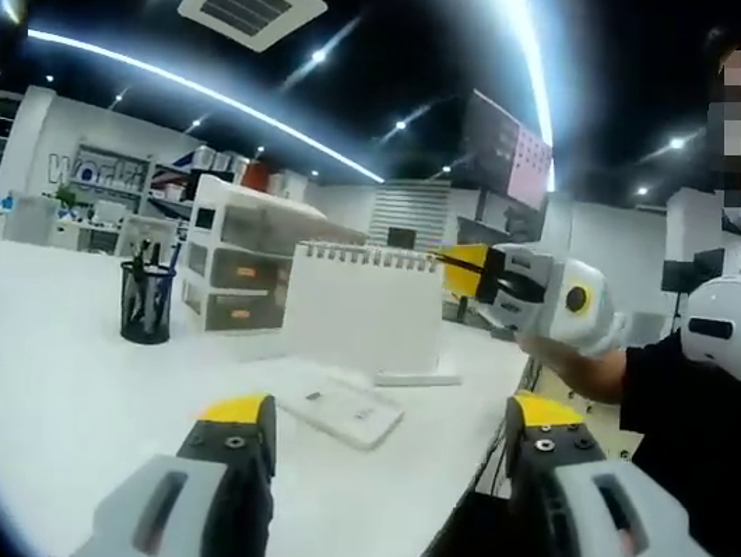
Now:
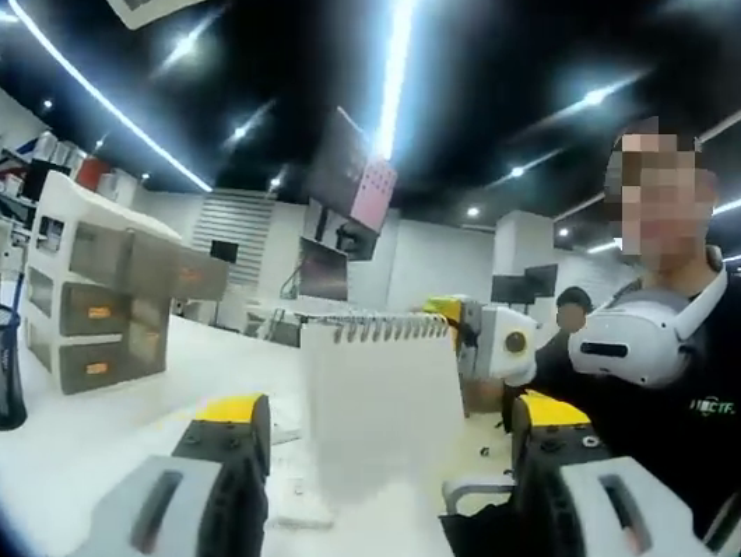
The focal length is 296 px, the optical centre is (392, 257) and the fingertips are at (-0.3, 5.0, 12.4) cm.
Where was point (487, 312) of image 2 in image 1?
[557, 266]
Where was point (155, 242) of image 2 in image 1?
[294, 218]
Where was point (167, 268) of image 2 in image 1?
[305, 236]
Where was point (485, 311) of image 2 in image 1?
[557, 265]
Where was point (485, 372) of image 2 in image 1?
[547, 332]
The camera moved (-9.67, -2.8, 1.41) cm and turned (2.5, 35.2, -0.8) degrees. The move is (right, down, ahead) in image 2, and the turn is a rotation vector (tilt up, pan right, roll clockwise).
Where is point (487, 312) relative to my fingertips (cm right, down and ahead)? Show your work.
Match in image 1: (557, 266)
Lens distortion: too large to triangulate
Depth ≈ 29.8 cm
Right of the camera ≈ 10.0 cm
Down from the camera ≈ 5.8 cm
From the fingertips = (right, down, depth) - fingertips = (10.0, 5.8, 29.8) - (-0.3, 5.0, 12.4) = (10.3, 0.8, 17.4) cm
Between the fingers? no
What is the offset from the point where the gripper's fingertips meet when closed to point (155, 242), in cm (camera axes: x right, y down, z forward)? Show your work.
Match in image 1: (294, 218)
Lens distortion: too large to triangulate
Depth ≈ 22.0 cm
Right of the camera ≈ -23.0 cm
Down from the camera ≈ -1.5 cm
From the fingertips = (right, down, depth) - fingertips = (-23.0, -1.5, 22.0) - (-0.3, 5.0, 12.4) = (-22.7, -6.5, 9.6) cm
Between the fingers? no
